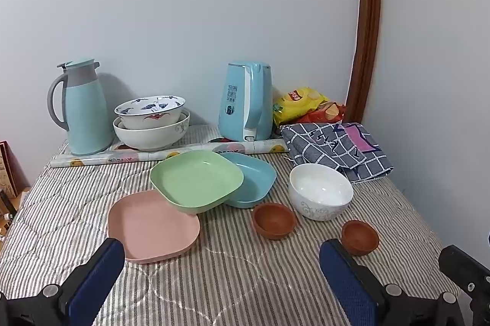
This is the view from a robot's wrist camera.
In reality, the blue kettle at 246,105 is 0.13 m wide.
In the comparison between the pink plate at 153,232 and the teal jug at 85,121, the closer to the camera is the pink plate.
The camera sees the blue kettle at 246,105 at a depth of 0.54 m.
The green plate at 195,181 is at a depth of 0.42 m.
